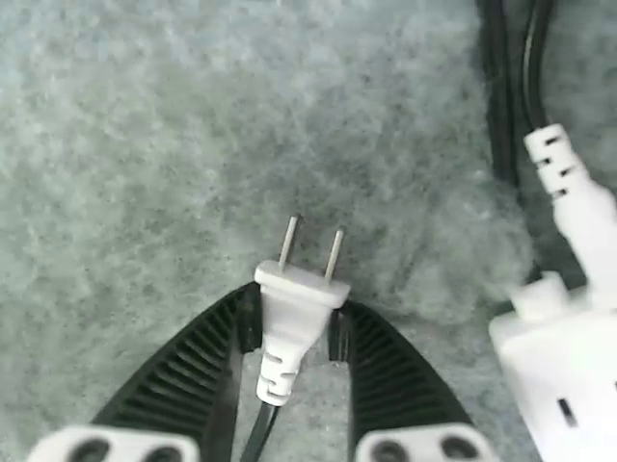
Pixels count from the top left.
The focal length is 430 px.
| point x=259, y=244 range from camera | 111 mm. |
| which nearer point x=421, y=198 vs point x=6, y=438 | Point x=421, y=198. |
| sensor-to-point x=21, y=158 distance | 122 mm. |
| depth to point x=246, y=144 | 105 mm. |
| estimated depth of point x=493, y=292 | 101 mm. |
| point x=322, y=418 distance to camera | 124 mm. |
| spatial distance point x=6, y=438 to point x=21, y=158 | 103 mm. |
